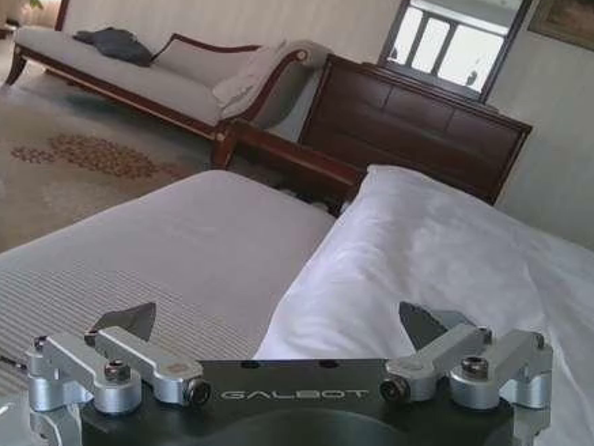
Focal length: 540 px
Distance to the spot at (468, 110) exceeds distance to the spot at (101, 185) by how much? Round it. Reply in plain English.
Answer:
The depth of the spot at (468, 110) minus the depth of the spot at (101, 185) comes out to 0.6 m.
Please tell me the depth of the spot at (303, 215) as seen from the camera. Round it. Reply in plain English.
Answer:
The depth of the spot at (303, 215) is 1.5 m.
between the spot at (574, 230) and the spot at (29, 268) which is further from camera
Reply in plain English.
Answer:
In terms of distance to the camera, between the spot at (574, 230) and the spot at (29, 268) the larger belongs to the spot at (574, 230).
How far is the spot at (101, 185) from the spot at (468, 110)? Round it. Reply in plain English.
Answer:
distance from the spot at (101, 185) to the spot at (468, 110) is roughly 1.9 m
